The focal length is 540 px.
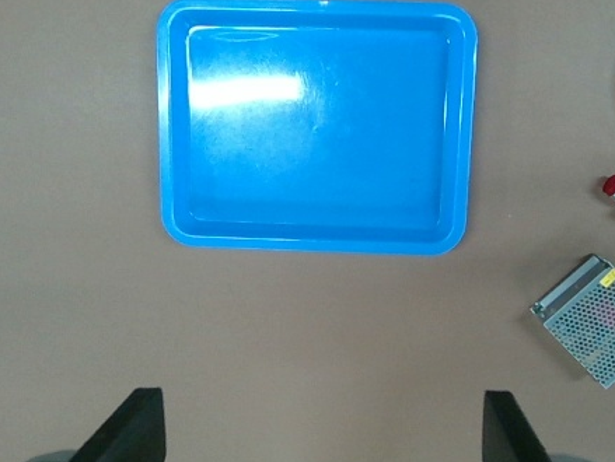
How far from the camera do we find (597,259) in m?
0.587

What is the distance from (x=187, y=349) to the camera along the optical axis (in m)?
0.671

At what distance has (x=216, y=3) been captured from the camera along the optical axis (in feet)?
1.845

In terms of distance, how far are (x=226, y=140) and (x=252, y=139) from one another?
3.0 centimetres

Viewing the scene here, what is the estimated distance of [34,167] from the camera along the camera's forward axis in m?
0.647

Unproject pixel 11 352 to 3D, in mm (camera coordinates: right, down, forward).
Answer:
(-357, 147, 694)

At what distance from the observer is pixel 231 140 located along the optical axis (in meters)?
0.616

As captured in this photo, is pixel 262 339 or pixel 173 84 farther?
pixel 262 339

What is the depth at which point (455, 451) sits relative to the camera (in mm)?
660

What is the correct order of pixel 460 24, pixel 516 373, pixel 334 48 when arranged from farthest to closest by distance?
1. pixel 516 373
2. pixel 334 48
3. pixel 460 24

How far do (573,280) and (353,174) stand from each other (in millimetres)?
277

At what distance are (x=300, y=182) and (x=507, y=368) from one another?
0.331 m

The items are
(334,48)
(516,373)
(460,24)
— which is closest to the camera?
(460,24)

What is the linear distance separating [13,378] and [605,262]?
716 millimetres

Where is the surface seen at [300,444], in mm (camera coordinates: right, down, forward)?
(-8, 263, 679)

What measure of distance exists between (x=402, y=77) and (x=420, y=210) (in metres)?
0.149

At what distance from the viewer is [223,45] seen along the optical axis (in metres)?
0.598

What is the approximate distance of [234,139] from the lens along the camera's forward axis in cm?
61.6

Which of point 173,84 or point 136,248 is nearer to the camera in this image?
point 173,84

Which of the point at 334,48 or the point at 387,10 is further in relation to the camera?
the point at 334,48

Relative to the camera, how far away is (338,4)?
55.0 centimetres

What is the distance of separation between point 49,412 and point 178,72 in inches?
17.63

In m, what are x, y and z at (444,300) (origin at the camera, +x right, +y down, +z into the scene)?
(0.161, 0.081, 0.626)
